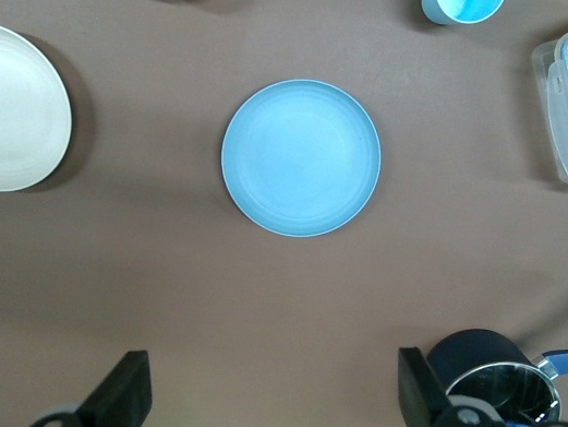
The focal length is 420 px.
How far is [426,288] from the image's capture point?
59.9cm

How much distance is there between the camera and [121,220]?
57.6 cm

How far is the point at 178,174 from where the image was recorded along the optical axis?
1.832ft

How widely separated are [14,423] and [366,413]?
54.0 centimetres

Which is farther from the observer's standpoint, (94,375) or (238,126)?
(94,375)

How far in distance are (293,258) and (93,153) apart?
29.7cm

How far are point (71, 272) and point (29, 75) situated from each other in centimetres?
26.1

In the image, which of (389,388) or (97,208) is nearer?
(97,208)

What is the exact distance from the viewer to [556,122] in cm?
48.8

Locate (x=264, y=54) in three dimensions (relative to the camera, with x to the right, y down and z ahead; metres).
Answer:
(-0.024, -0.197, 0.517)

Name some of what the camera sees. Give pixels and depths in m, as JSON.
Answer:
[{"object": "dark metal pot", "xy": [486, 375], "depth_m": 0.583}]

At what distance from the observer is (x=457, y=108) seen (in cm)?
53.0

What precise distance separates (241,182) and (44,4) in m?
0.314

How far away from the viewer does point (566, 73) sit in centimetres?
44.1

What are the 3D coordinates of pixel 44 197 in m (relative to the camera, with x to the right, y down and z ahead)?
(-0.317, -0.022, 0.568)

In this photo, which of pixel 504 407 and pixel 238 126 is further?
pixel 504 407

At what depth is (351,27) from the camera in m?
0.506

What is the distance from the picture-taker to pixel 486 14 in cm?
42.8
